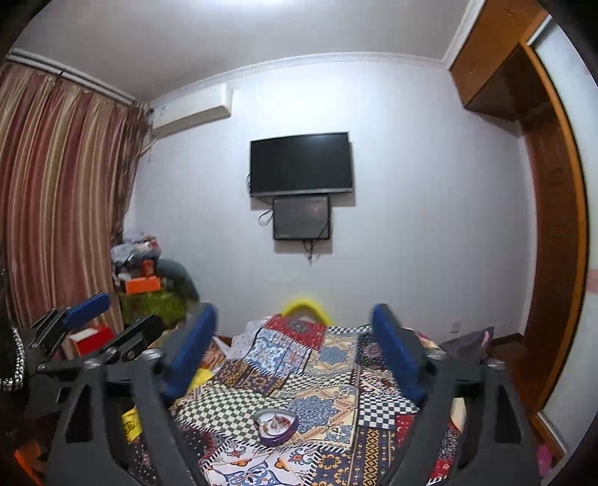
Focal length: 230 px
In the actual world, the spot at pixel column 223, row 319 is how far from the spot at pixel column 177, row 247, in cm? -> 74.0 cm
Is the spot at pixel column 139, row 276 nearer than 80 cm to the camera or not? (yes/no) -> no
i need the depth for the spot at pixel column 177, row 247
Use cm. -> 186.1 cm
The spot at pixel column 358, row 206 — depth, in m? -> 1.533 m
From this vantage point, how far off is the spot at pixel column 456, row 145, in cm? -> 132.8 cm
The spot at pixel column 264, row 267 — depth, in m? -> 1.704 m
